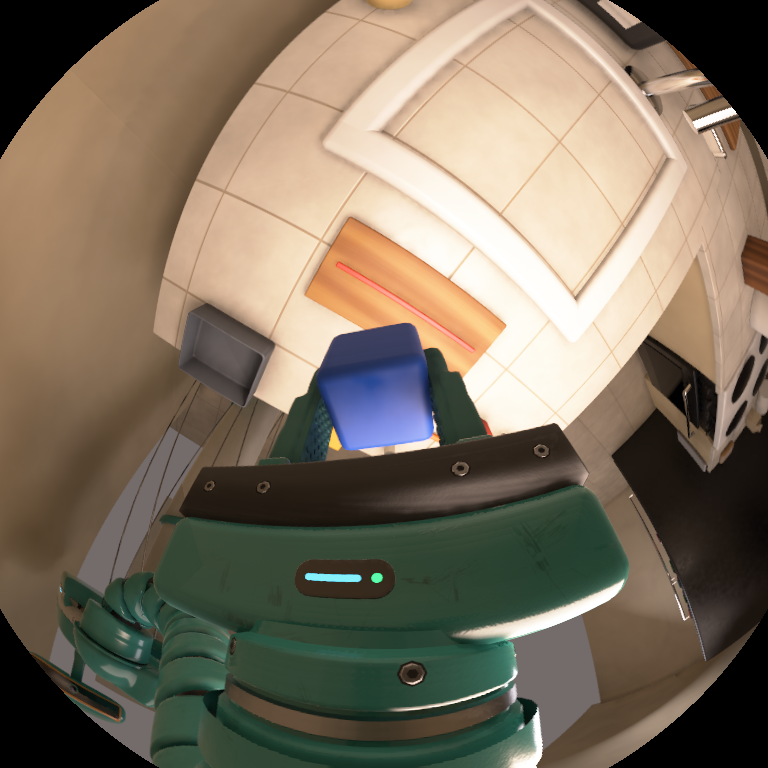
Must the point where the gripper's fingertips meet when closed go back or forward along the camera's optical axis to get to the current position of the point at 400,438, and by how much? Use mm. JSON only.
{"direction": "back", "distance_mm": 23}

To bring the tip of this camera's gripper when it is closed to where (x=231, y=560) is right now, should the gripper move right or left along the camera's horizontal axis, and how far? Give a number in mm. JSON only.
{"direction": "left", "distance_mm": 31}

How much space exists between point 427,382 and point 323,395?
0.153ft

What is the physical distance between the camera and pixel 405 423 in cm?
12.5

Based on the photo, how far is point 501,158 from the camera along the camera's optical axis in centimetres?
25.3

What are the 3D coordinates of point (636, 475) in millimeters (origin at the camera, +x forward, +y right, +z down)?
(1561, 2291, 830)

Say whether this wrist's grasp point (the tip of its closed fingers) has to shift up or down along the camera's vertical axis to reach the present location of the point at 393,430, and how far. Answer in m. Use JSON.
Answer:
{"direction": "down", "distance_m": 0.029}

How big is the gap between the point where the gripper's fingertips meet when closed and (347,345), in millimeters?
28

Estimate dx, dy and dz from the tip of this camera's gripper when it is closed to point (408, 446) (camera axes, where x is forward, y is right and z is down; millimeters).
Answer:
(372, 52, 132)

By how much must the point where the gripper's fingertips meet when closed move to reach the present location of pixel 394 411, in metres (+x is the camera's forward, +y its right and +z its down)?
(-0.031, 0.007, 0.019)

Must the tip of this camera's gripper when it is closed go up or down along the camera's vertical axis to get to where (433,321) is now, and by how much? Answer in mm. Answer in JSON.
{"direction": "up", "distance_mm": 82}

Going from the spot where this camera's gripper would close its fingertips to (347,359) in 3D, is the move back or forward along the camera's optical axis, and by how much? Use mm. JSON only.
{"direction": "back", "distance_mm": 35}

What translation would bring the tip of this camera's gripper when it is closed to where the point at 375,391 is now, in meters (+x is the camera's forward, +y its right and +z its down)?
(-0.037, -0.001, 0.010)

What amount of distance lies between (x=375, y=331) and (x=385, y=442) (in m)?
0.058

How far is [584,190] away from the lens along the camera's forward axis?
0.257 metres

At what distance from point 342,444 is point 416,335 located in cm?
6.7

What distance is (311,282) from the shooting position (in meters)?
0.347

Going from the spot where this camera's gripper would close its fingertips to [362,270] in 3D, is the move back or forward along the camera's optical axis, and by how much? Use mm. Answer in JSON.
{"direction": "forward", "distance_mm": 187}

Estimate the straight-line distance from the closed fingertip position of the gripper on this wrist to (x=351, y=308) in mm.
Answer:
242

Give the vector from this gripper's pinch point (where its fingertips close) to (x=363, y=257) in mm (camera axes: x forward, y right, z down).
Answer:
(177, -25, -162)
